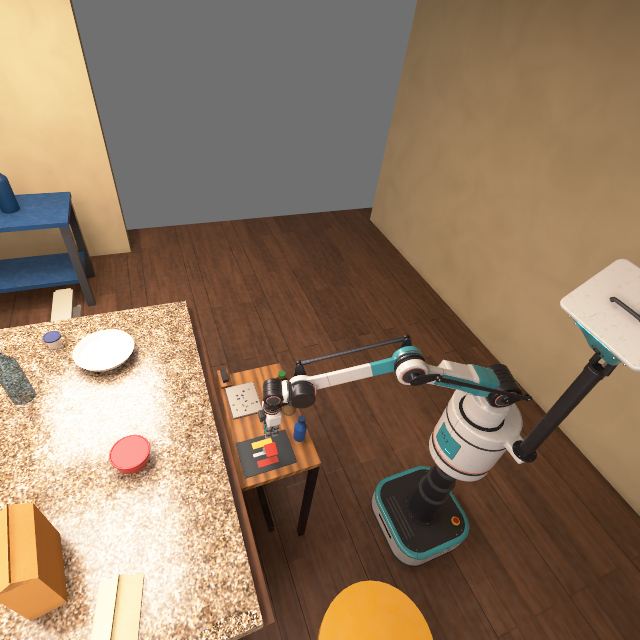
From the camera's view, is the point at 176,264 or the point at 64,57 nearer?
the point at 64,57

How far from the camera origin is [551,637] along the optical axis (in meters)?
2.099

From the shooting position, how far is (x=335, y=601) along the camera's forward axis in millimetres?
1508

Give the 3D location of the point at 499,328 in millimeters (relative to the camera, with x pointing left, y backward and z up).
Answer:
(-1557, -3485, -74)

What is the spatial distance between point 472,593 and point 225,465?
5.397 feet

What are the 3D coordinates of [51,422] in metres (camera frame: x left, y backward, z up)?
(1.095, -1.639, -0.418)

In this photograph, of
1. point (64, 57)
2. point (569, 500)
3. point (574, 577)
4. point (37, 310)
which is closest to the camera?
point (574, 577)

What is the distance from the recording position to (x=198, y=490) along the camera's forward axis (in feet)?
4.939

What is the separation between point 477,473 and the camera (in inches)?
68.15

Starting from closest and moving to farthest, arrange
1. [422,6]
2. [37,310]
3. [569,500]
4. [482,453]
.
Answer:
[482,453]
[569,500]
[37,310]
[422,6]

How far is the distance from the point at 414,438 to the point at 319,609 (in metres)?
1.240

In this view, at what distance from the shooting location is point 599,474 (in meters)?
2.839

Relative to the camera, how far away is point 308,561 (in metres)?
2.232

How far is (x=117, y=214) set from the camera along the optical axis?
150.91 inches

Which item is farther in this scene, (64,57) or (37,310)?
(37,310)

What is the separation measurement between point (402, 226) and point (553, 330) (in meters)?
2.101

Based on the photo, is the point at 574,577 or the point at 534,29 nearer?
the point at 574,577

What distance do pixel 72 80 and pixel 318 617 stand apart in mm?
3951

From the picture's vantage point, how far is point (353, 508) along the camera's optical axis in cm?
247.3

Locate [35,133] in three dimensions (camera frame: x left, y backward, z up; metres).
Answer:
(2.251, -3.180, 1.476)

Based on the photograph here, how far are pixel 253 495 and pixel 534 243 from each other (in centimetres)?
266.2

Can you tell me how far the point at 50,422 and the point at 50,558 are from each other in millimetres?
621

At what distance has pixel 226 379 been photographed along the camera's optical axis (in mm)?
1979
